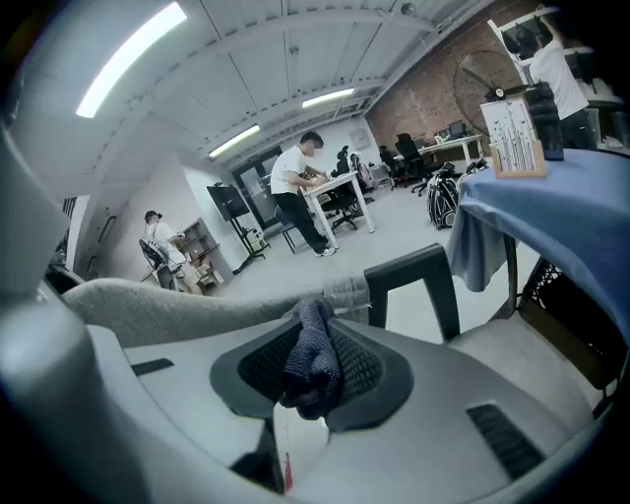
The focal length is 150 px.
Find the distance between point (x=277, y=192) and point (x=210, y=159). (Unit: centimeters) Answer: 336.3 centimeters.
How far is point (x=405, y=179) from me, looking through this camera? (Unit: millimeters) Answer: 3530 millimeters.
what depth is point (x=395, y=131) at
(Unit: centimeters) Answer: 321.6 centimeters.
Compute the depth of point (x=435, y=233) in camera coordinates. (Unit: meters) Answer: 1.127 meters.
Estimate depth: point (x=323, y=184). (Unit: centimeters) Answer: 155.9 centimeters.
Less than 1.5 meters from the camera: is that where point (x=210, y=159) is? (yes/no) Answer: No.
